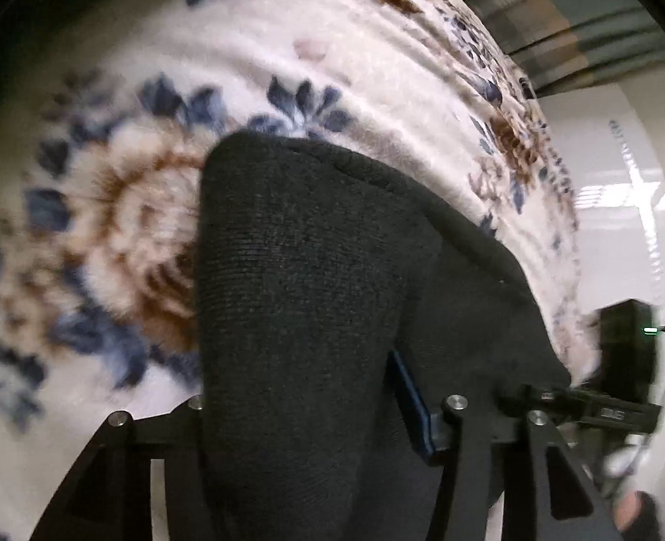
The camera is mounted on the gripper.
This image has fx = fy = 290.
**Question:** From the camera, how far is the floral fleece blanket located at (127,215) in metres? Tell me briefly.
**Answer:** Maybe 0.085 metres.

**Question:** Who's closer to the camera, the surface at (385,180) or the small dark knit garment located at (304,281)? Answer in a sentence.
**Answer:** The small dark knit garment located at (304,281) is closer to the camera.

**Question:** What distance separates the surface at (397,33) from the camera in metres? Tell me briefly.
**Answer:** 0.197 metres, roughly.

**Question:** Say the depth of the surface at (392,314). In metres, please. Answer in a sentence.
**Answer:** I'd say 0.107 metres.

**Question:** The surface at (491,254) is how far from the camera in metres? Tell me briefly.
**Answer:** Maybe 0.177 metres.

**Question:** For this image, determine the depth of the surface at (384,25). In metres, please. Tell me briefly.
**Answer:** Estimated at 0.188 metres.

